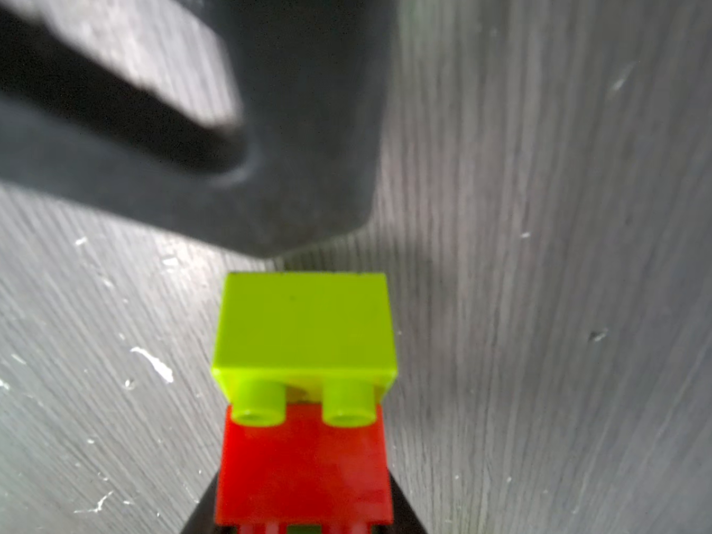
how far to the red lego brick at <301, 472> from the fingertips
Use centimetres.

3.3 cm

